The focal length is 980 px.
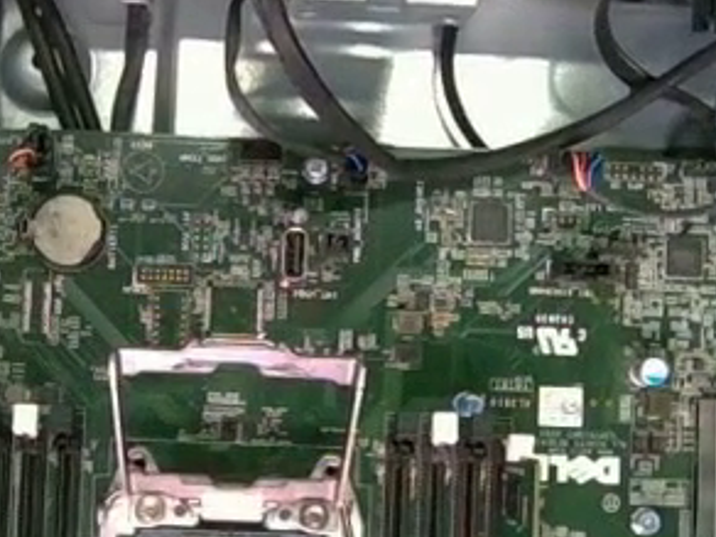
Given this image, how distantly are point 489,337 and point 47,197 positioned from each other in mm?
135

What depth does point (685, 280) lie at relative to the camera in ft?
0.98

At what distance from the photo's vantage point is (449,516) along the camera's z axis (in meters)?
0.28

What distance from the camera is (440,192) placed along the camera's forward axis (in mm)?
293

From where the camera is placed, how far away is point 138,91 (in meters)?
0.30

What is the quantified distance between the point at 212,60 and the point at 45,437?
0.411 ft

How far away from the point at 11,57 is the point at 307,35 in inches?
3.62

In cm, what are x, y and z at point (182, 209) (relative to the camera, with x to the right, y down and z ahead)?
(-5.1, -1.7, 28.3)

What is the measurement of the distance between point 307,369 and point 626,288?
3.82 inches

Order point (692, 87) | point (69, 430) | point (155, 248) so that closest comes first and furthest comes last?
point (69, 430) < point (155, 248) < point (692, 87)

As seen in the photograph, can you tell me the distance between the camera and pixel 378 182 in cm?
29.0

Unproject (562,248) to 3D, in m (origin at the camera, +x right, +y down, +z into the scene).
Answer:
(0.059, -0.005, 0.295)

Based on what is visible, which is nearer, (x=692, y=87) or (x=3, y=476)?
(x=3, y=476)

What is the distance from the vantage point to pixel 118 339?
275 millimetres

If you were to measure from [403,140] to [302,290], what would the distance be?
0.06 metres

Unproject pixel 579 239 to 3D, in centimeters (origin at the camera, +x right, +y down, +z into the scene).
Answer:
(6.4, -0.8, 29.6)

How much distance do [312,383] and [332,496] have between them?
1.29 inches

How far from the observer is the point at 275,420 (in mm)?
278

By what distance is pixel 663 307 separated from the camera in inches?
11.69

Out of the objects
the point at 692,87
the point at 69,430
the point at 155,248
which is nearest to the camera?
the point at 69,430

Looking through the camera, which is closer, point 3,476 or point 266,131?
point 3,476

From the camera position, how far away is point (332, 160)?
0.931ft

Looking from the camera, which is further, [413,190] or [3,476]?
[413,190]
